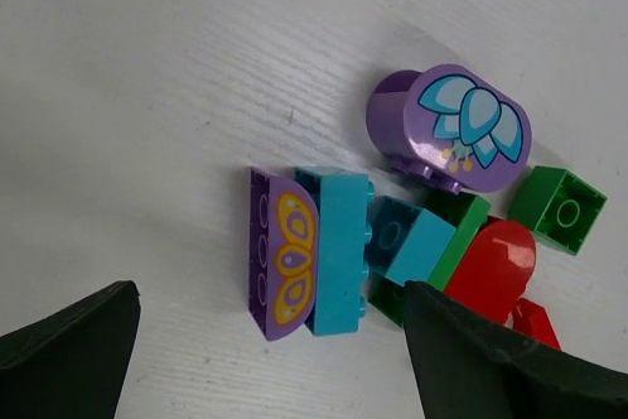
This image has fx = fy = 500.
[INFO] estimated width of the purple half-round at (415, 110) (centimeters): 4.3
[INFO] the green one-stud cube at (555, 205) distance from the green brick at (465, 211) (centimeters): 5.7
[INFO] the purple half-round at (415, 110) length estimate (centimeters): 6.9
